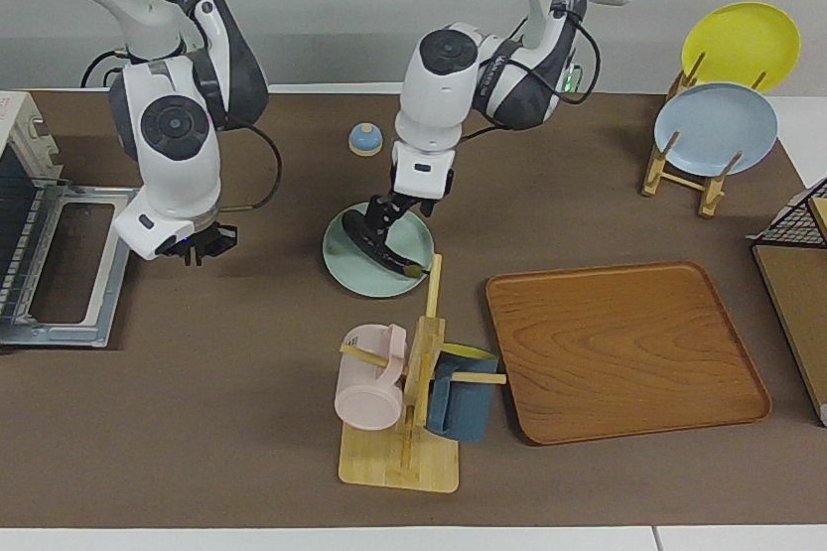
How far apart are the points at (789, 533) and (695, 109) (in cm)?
65.0
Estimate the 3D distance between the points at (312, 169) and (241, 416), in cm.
46.4
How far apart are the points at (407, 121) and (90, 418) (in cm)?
60.3
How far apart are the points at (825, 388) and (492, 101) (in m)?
0.659
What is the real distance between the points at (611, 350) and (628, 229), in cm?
24.0
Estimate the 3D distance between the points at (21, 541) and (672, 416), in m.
0.887
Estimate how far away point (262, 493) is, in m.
0.806
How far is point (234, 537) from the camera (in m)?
0.775
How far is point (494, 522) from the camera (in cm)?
78.6
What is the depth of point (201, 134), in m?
0.629
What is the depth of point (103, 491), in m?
0.805
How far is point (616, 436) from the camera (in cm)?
85.1
